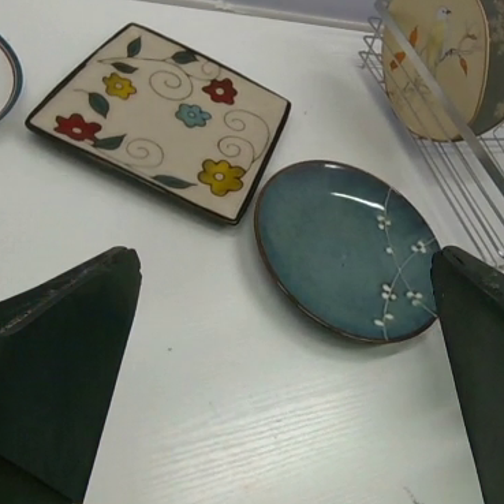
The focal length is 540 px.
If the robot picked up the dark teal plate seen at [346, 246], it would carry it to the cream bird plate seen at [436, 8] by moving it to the right in the frame.
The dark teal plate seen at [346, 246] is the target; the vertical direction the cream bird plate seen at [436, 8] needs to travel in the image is down.
